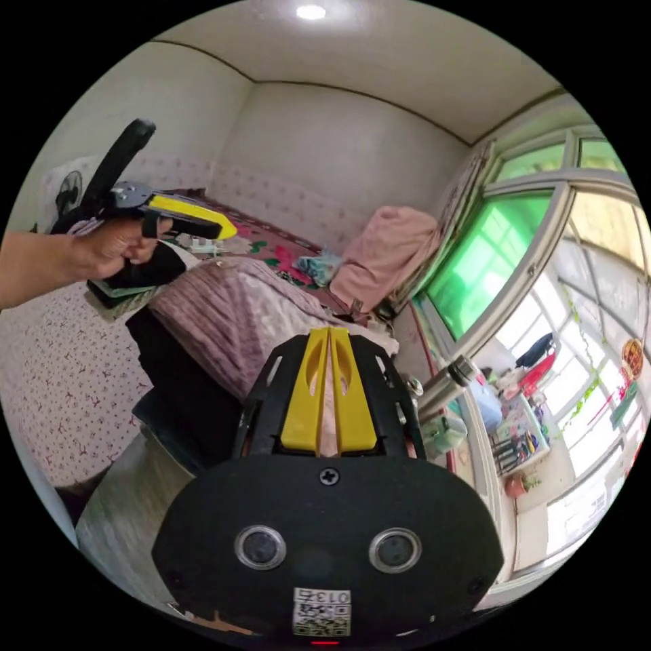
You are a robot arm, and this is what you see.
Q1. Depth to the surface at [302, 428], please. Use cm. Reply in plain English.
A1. The estimated depth of the surface at [302, 428] from the camera is 6.3 cm.

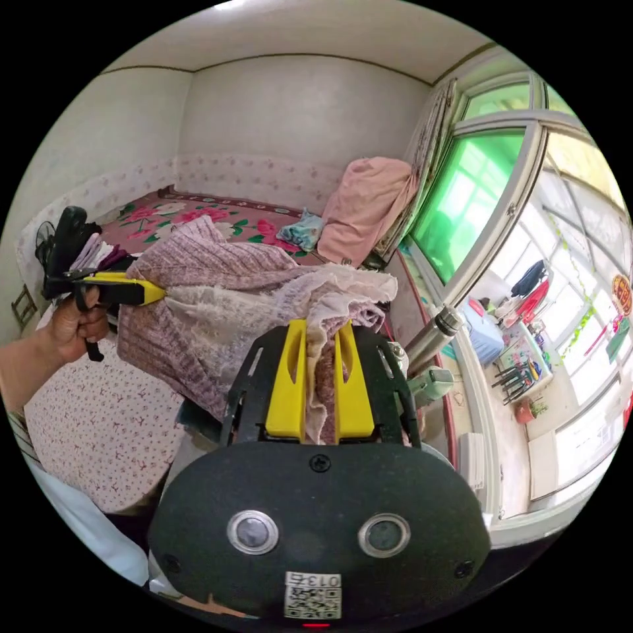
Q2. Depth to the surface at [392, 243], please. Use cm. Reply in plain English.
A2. The estimated depth of the surface at [392, 243] from the camera is 112.7 cm.

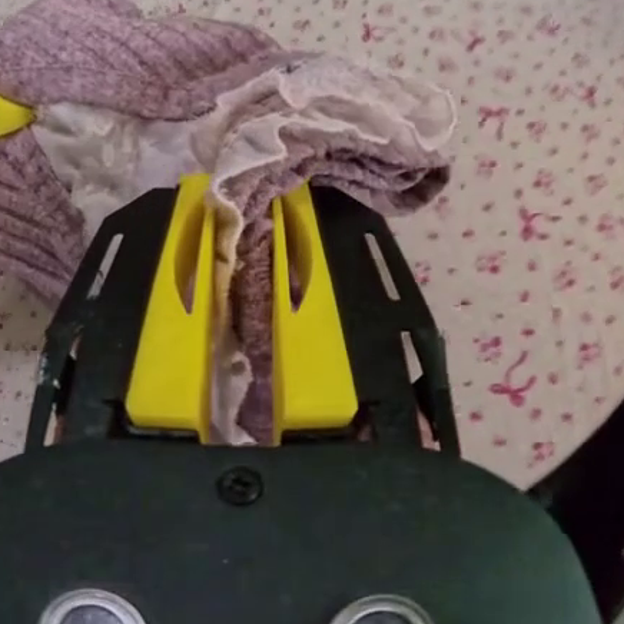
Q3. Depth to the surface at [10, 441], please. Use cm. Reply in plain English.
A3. The estimated depth of the surface at [10, 441] from the camera is 23.6 cm.

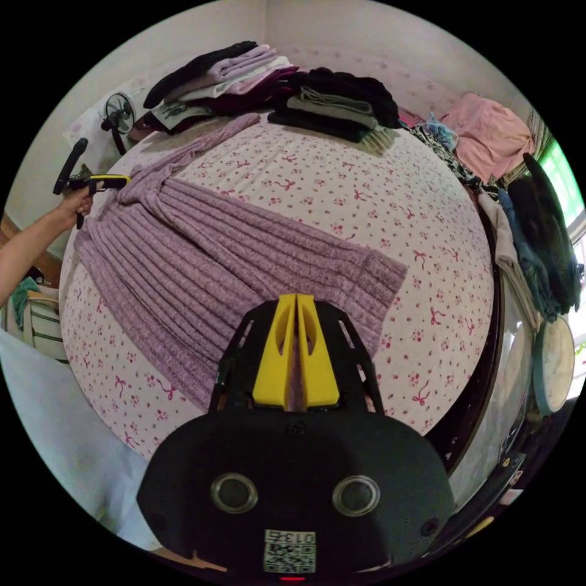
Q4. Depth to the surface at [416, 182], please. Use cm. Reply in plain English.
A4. The estimated depth of the surface at [416, 182] from the camera is 25.2 cm.

